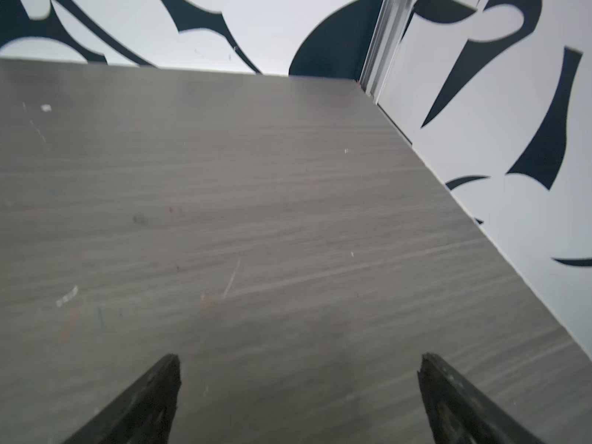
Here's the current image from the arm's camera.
3D dist the point at [25, 271] to the point at [552, 108] ... 434 mm
3D dist the point at [254, 73] to the point at [64, 118] ... 266 mm
3D dist the point at [94, 232] to the point at [305, 419] ... 178 mm
farther from viewpoint the point at [305, 419] vs the point at [25, 271] ... the point at [25, 271]
extra camera distance the point at [64, 118] compared to the point at [22, 246] ... 87 mm
the point at [552, 108] observed depth ... 230 mm
the point at [254, 73] z distance from camera ... 418 mm
